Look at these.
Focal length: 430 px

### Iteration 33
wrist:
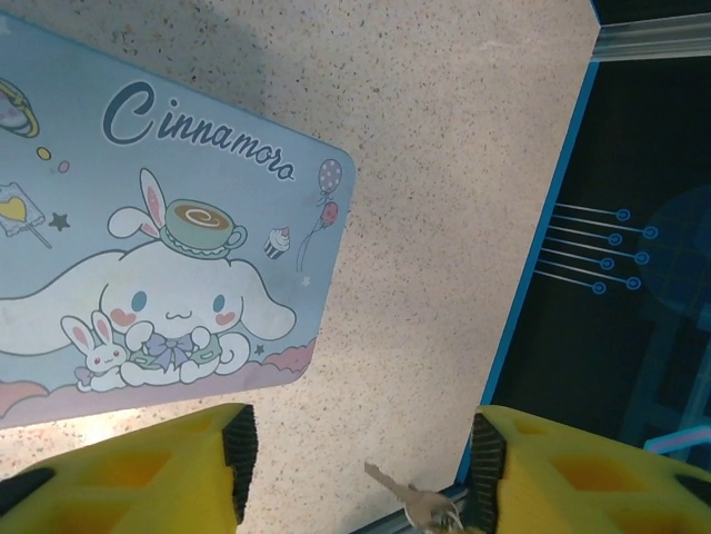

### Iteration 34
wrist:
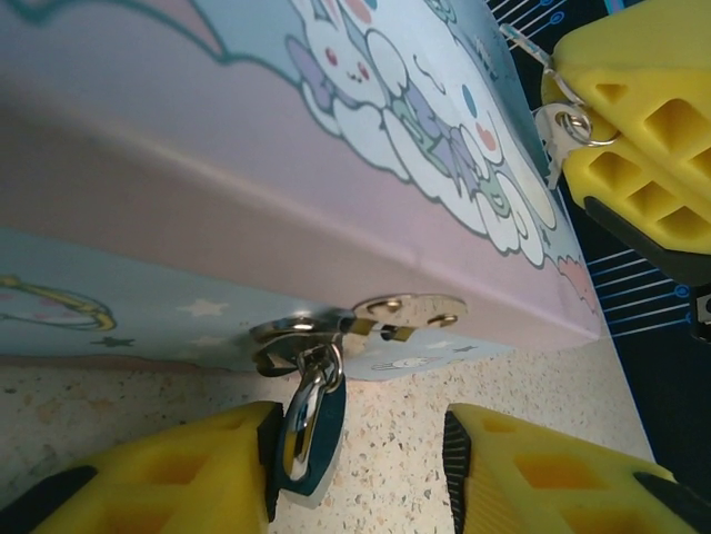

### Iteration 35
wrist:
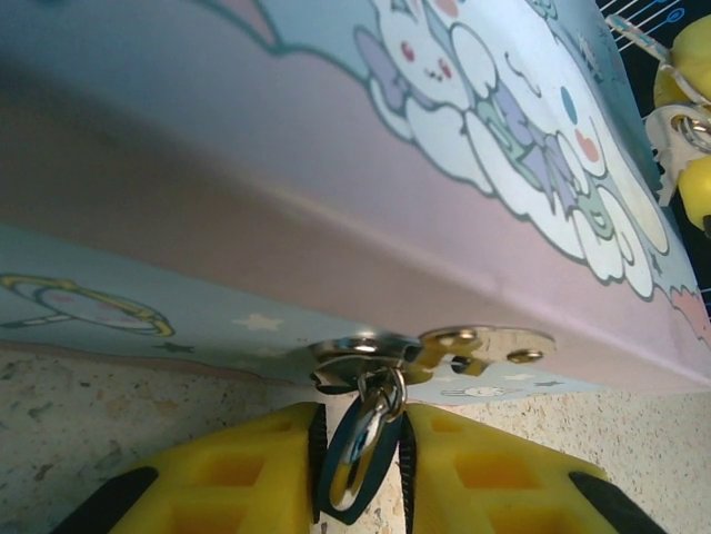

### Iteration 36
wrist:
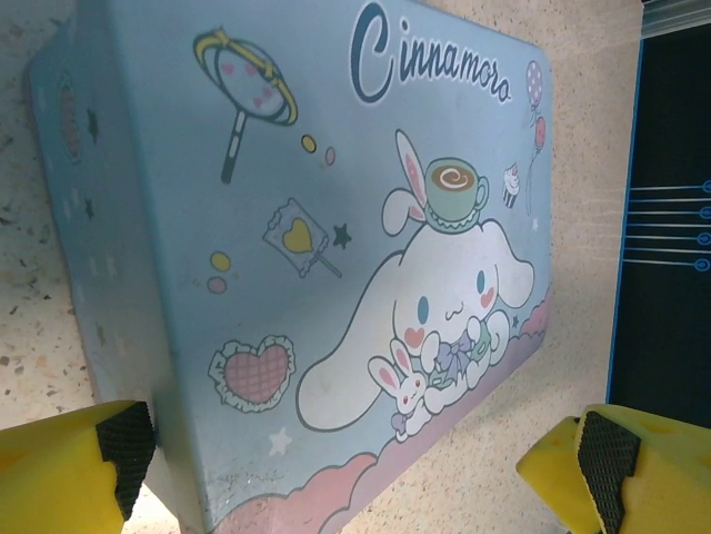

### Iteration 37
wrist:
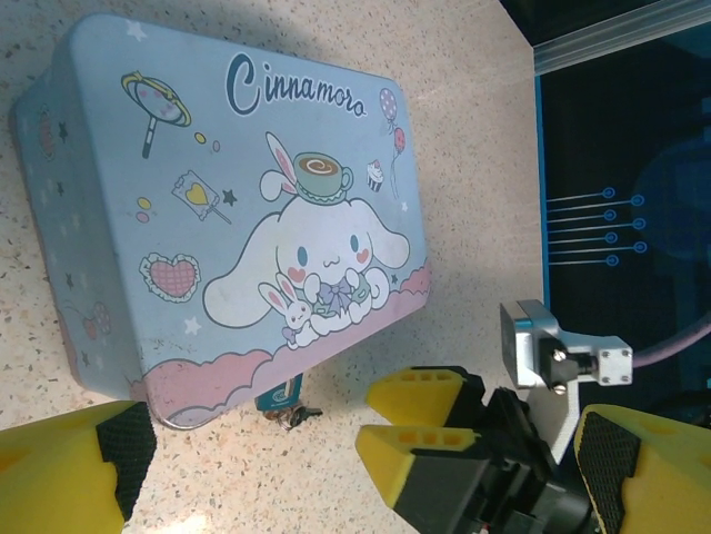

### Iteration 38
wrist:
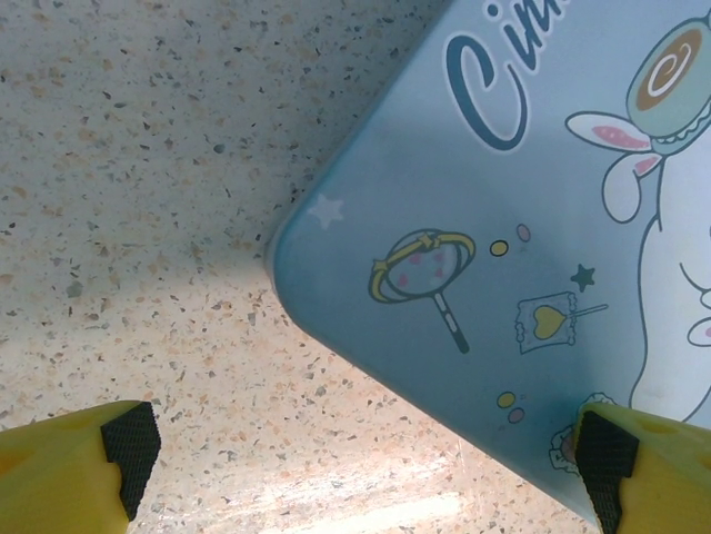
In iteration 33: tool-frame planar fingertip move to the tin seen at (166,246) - 7.7 cm left, 0.3 cm up
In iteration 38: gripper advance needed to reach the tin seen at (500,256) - 1.4 cm
